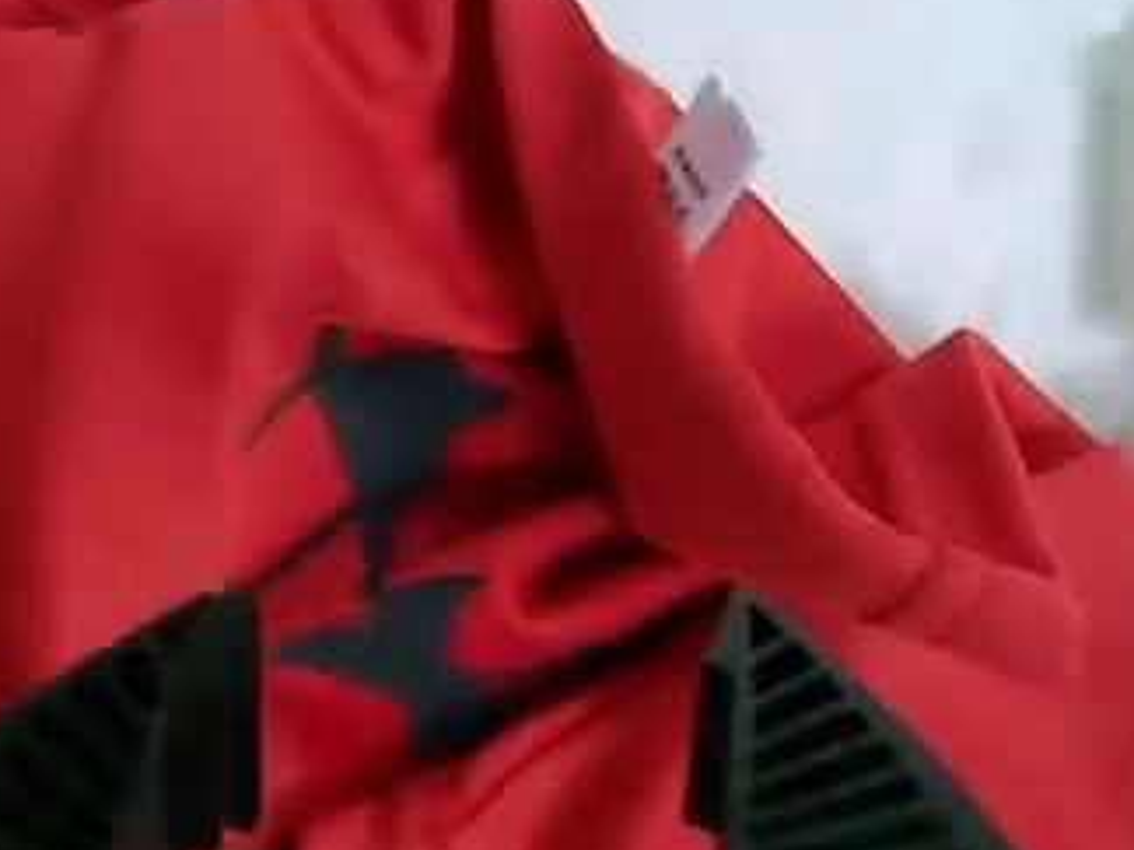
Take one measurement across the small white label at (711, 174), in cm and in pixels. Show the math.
Real span ≈ 1.3 cm
Edge pixels: (666, 143), (741, 195)
Span in the image = sqrt((741 - 666)^2 + (195 - 143)^2) = 91 px
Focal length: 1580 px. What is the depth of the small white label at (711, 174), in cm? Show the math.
Depth = focal length * real span / span in the image = 1580 * 1.3 / 91 = 22.6 cm
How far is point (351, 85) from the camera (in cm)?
22.5
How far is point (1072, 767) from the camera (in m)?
0.23
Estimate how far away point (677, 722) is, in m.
0.23
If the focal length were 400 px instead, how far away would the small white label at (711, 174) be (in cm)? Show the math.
Depth = focal length * real span / span in the image = 400 * 1.3 / 91 = 5.7 cm
